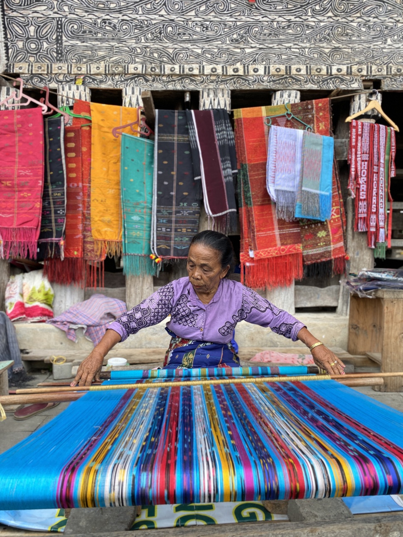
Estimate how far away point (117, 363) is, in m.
3.301
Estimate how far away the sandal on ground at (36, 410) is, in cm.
286.9
